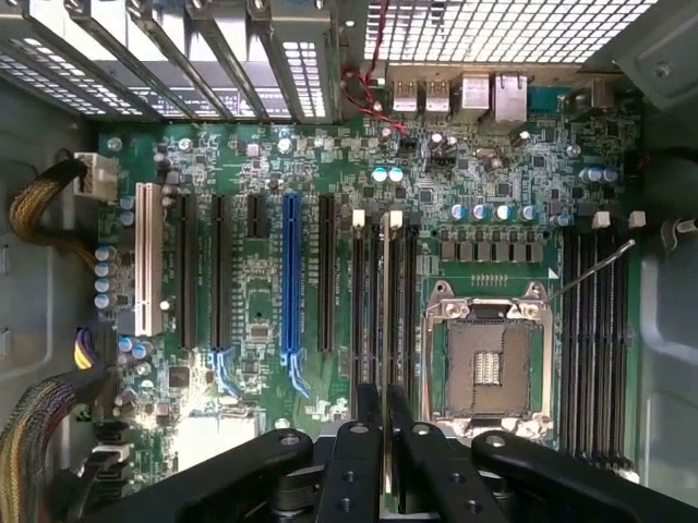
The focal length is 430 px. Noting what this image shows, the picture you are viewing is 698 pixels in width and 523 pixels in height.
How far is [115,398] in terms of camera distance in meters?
0.251

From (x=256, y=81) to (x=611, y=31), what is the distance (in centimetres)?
15.6

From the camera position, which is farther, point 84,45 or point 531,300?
point 531,300

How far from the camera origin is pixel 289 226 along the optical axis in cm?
24.3

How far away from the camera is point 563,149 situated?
0.829ft

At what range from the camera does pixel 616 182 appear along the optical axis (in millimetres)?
253

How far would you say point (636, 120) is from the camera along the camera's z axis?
0.253 metres

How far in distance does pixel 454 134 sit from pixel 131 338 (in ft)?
0.733

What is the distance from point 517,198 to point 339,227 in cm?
10.6

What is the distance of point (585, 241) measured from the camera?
24.8 centimetres

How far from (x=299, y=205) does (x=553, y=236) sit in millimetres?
151

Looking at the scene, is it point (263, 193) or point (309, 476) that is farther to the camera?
point (263, 193)

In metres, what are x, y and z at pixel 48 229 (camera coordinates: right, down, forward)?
(-0.151, -0.019, 0.214)

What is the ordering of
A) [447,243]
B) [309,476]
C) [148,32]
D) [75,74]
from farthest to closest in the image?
[447,243] > [75,74] > [148,32] > [309,476]

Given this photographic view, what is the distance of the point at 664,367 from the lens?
23.7 centimetres

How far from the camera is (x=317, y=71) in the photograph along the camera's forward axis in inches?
7.14

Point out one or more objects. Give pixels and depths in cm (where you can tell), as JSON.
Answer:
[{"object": "ram", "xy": [387, 316]}, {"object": "bare processor socket", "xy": [486, 349], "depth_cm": 25.2}]

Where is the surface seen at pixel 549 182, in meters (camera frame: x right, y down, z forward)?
(0.119, -0.050, 0.253)
